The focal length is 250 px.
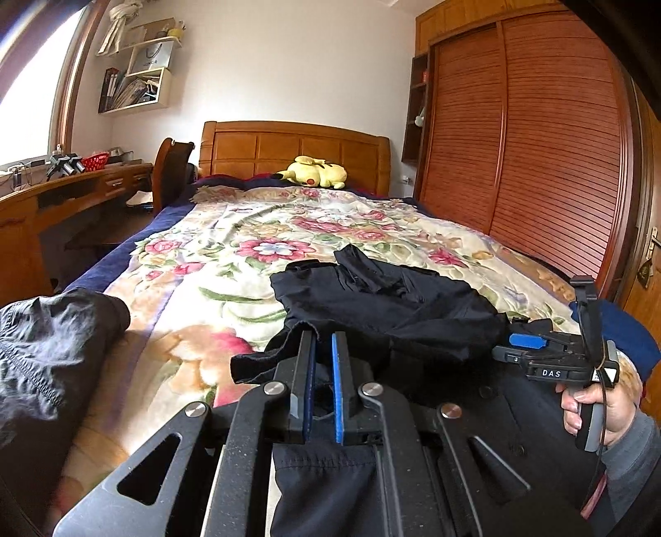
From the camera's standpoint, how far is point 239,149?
1539mm

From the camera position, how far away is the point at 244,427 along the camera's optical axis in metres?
0.060

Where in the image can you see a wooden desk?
[49, 206]

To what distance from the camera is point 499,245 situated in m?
0.803

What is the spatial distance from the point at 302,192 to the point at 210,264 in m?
1.053

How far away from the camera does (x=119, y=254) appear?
1.679 ft

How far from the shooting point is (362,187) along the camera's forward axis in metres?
1.835

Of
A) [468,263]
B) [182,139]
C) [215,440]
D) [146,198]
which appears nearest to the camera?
[215,440]

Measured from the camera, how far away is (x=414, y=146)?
1.767 meters

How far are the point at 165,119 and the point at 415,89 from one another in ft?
6.553

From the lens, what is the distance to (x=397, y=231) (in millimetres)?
1005

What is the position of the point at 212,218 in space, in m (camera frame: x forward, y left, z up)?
(0.891, 0.420, 0.226)

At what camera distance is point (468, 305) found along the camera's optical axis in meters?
0.391

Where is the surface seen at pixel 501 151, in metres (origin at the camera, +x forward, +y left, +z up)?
(0.925, -0.884, 0.626)

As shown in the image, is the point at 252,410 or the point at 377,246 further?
the point at 377,246

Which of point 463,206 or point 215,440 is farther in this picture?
point 463,206

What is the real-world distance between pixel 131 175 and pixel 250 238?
125.1cm

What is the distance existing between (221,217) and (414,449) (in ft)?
3.220

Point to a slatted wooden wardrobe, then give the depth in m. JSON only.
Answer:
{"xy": [524, 144], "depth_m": 0.775}
